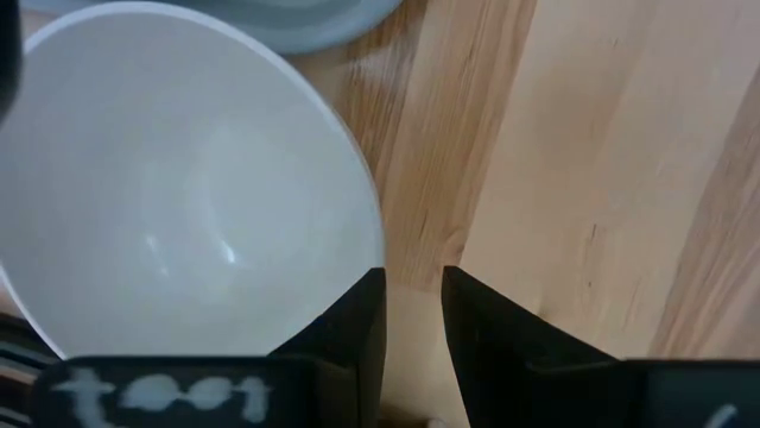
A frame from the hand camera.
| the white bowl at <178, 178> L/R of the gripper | Left |
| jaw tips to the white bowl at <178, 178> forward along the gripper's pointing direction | 79 mm |
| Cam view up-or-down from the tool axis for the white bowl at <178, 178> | Up |
